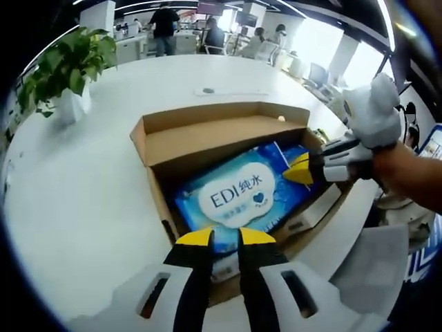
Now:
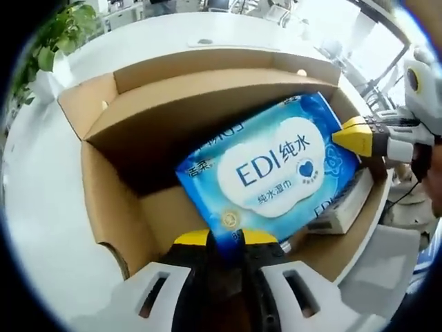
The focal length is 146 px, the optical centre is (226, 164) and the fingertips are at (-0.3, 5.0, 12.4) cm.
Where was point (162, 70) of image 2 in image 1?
[180, 119]
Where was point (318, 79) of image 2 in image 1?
[291, 123]
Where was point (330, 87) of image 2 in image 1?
[299, 129]
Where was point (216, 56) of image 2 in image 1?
[215, 109]
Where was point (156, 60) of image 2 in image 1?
[175, 111]
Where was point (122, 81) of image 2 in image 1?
[150, 125]
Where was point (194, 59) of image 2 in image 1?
[200, 112]
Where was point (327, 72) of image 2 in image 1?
[299, 117]
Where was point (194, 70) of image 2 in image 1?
[203, 120]
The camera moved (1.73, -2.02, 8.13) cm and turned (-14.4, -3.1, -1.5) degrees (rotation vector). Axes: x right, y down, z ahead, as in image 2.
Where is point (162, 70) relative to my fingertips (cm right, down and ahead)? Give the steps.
Same point in image 1: (180, 119)
Lens distortion: too large to triangulate
Estimated depth ≈ 17.0 cm
Right of the camera ≈ -9.6 cm
Down from the camera ≈ -14.2 cm
Offset = (right, down, depth) - fingertips = (-9.6, -14.2, 17.0) - (-0.3, 5.0, 12.4) = (-9.3, -19.2, 4.6) cm
Between the fingers? no
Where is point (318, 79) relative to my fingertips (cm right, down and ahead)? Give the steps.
Same point in image 1: (291, 123)
Lens distortion: too large to triangulate
Estimated depth ≈ 16.9 cm
Right of the camera ≈ 14.6 cm
Down from the camera ≈ -13.7 cm
Offset = (right, down, depth) - fingertips = (14.6, -13.7, 16.9) - (-0.3, 5.0, 12.4) = (14.9, -18.7, 4.5) cm
Between the fingers? no
